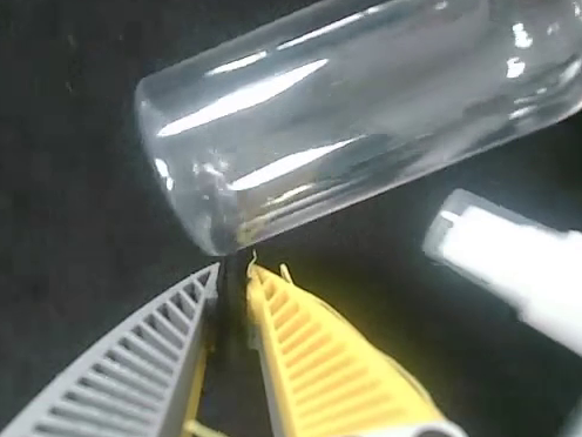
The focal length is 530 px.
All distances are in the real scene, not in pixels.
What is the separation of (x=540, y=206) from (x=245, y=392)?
0.286 feet

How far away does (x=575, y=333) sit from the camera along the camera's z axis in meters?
0.115

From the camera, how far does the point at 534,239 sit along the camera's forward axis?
0.121 meters

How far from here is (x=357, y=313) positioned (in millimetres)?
137

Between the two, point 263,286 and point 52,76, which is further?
point 52,76

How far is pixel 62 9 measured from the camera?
14.9 centimetres

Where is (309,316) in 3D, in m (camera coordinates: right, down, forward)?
(0.004, 0.020, 0.109)

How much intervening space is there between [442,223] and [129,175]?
0.275ft

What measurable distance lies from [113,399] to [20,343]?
0.248 ft

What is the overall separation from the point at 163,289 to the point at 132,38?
7.0cm

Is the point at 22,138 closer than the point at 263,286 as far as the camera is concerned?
No

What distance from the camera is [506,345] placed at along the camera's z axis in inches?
5.16

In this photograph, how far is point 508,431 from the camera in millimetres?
130

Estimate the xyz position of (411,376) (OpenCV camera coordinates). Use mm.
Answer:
(30, 39, 134)

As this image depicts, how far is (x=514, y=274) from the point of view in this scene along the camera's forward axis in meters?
0.121

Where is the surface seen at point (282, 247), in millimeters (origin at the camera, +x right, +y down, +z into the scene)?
(-2, 8, 141)

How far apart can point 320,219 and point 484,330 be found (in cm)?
4.8

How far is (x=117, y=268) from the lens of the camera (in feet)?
0.477

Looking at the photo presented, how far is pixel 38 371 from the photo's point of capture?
0.483 feet

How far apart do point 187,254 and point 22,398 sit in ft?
0.201
